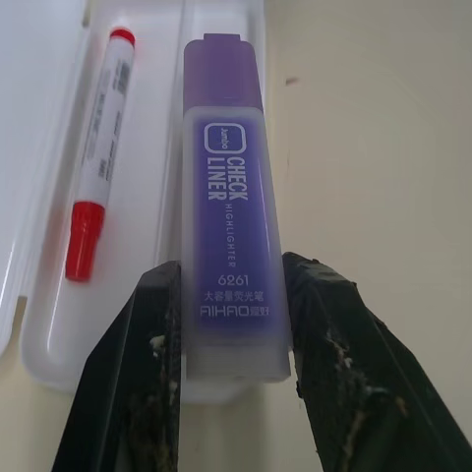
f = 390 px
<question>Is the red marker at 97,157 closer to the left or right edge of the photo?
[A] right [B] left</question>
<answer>[B] left</answer>
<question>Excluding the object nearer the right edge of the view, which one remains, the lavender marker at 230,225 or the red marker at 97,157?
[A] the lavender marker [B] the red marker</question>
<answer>[B] the red marker</answer>
